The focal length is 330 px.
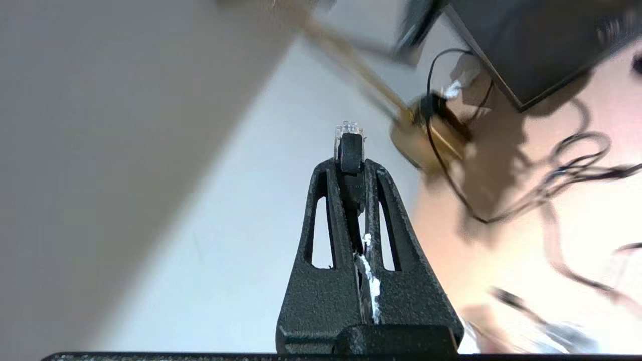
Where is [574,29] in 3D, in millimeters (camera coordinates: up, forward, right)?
(233, 480, 376)

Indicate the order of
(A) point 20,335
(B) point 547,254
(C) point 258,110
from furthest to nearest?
(C) point 258,110 > (B) point 547,254 > (A) point 20,335

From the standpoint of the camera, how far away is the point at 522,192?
1.605 feet

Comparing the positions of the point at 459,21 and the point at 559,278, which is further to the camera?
the point at 459,21

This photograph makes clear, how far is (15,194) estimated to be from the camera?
332 millimetres

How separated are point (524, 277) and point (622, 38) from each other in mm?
393

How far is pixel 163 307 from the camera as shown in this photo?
1.244 feet

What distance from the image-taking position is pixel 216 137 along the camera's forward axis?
475mm

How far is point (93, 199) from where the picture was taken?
0.369 metres

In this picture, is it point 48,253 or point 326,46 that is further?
point 326,46

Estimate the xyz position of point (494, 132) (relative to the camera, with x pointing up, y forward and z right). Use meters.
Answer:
(0.101, 0.607, 0.323)

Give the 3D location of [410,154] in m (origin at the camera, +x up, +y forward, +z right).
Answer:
(0.064, 0.674, 0.181)

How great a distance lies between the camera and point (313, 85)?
614 mm

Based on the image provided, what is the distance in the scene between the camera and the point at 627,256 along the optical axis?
0.346 meters

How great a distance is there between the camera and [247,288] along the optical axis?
1.446 feet

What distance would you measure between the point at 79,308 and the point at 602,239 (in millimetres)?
583

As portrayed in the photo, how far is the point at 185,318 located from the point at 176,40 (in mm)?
390

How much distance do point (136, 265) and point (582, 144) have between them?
61.0 cm

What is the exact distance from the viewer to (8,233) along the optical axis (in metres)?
0.320

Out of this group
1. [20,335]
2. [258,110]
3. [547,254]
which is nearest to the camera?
[20,335]

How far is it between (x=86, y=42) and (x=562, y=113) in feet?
2.276

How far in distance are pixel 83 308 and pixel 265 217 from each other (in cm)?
23.7

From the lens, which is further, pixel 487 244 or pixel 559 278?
pixel 487 244
